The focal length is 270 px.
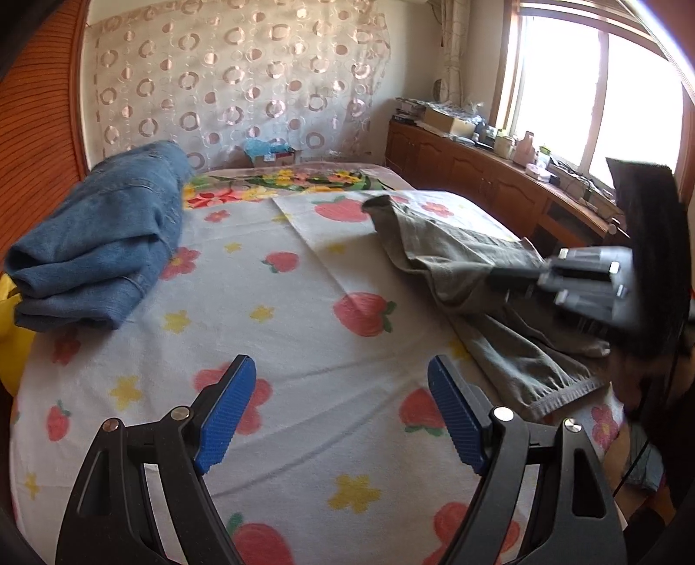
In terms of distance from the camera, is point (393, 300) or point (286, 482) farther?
point (393, 300)

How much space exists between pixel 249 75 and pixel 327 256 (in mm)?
1885

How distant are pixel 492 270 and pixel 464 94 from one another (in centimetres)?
219.3

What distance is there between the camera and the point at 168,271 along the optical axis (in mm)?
228

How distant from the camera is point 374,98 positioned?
5.609ft

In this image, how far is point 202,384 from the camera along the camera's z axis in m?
0.15

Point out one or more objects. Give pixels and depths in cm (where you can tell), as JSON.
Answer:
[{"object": "white strawberry-and-flower printed bedsheet", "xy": [304, 330], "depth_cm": 19.4}, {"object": "bright window", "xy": [587, 96]}, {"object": "ring-patterned curtain", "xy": [239, 87]}, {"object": "stitched hem", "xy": [566, 393]}]

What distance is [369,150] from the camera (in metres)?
2.01

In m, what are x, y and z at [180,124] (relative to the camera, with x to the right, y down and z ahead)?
(-1.101, -1.166, 1.337)

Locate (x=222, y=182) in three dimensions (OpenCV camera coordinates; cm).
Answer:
(-52.1, -49.0, 103.1)

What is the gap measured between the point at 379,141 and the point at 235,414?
2.35 meters

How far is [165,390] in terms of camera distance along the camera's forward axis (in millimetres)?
142

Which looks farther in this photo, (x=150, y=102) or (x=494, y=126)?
(x=494, y=126)

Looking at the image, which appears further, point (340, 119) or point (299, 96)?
point (340, 119)

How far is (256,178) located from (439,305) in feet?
3.70

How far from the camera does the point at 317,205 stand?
352 mm

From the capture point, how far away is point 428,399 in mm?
160

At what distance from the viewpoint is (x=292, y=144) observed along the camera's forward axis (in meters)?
1.77
